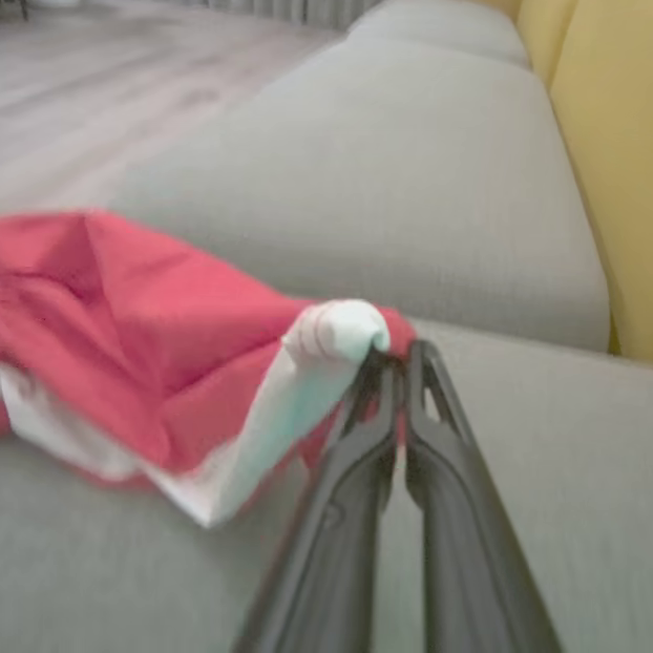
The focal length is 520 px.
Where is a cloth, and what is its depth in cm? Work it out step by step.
Location: (117, 350)
Endpoints: (107, 483), (189, 246)
Span in the image = sqrt((189 - 107)**2 + (483 - 246)**2) = 251 px
True span ~ 11.2 cm
Distance from the camera = focal length * true span / span in the image = 520 * 11.2 / 251 = 23.2 cm
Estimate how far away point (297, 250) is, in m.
0.506
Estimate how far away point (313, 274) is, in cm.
50.5
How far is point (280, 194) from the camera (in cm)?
53.9
